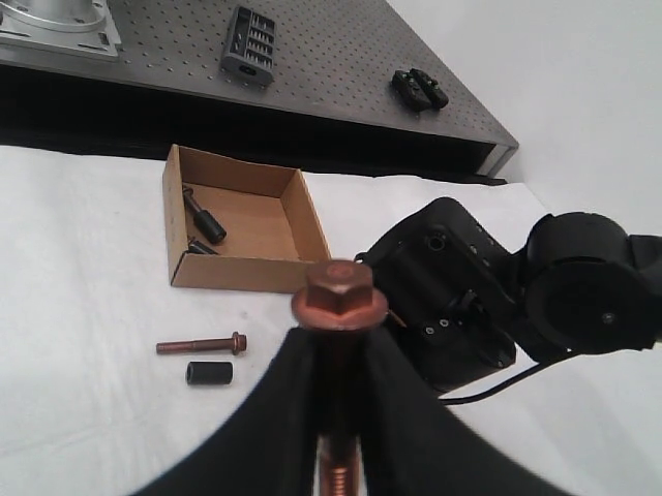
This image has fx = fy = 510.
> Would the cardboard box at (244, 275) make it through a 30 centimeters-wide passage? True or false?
true
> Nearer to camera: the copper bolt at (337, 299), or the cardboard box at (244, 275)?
the copper bolt
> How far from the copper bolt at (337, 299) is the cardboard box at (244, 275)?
around 388 millimeters
